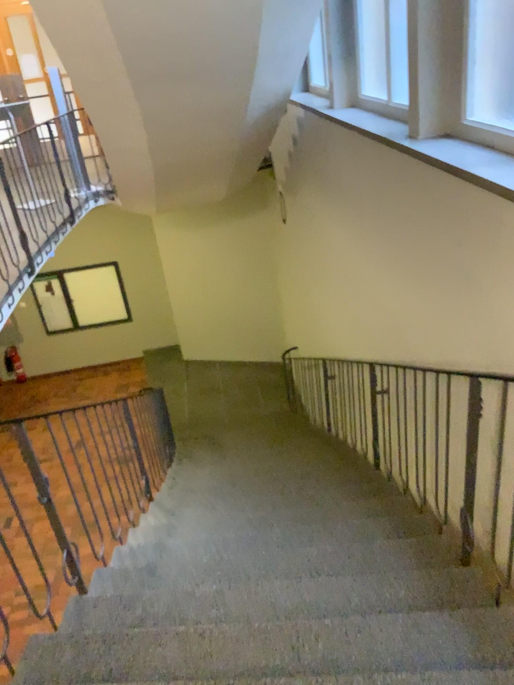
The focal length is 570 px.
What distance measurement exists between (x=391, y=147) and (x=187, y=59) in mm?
1301

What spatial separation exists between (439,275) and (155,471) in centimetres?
253

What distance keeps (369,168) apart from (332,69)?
1.52m

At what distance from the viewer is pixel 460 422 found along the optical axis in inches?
103

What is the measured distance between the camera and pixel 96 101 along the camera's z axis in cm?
383

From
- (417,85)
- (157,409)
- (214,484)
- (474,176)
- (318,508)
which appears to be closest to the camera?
(474,176)

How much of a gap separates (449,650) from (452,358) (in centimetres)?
134

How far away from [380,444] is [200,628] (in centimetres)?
229

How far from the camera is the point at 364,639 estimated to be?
5.94 ft

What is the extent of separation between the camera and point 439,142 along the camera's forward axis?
283cm

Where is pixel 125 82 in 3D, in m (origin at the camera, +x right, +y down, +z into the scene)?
(-0.78, -1.52, 3.44)

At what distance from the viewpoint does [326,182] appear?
4.22 metres

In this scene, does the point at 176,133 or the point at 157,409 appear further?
the point at 157,409

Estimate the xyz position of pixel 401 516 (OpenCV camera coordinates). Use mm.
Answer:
(781, 972, 3070)

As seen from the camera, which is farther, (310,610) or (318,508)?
(318,508)

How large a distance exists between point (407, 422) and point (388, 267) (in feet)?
3.00

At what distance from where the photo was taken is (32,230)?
4625 millimetres

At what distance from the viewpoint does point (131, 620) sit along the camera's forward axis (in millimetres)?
2020

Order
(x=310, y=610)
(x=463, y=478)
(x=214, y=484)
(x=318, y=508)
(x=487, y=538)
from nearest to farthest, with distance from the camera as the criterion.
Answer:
1. (x=310, y=610)
2. (x=487, y=538)
3. (x=463, y=478)
4. (x=318, y=508)
5. (x=214, y=484)

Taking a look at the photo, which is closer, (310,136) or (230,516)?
(230,516)

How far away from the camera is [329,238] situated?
14.8 ft

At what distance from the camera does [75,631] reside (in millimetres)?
1971

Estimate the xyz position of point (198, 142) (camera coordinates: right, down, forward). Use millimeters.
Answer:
(-450, -1506, 4465)
